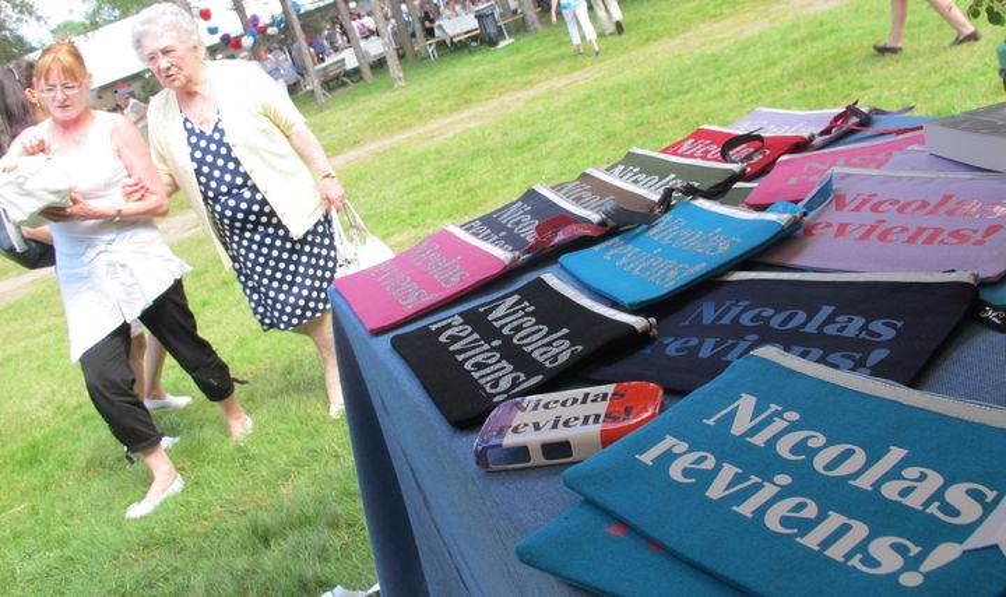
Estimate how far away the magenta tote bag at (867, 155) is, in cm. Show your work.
Endpoints: (745, 199), (924, 138)
True size ≈ 35.9 cm
Size in pixels = √((924 − 745)² + (199 − 138)²) = 189 px
Focal length ≈ 880 px
Depth = focal length × true size ÷ size in pixels = 880 × 35.9 ÷ 189 = 167.2 cm
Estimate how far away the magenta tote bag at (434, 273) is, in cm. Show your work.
Endpoints: (362, 324), (510, 252)
True size ≈ 33.1 cm
Size in pixels = √((510 − 362)² + (324 − 252)²) = 165 px
Depth = focal length × true size ÷ size in pixels = 880 × 33.1 ÷ 165 = 176.5 cm
